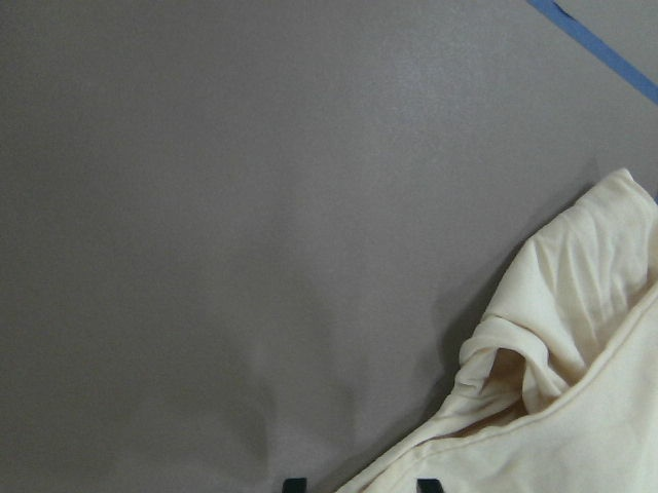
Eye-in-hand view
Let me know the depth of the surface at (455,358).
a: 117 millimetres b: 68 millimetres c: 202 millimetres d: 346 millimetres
c
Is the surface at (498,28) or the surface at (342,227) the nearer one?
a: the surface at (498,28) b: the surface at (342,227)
b
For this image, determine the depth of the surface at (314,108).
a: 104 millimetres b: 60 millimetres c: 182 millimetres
c
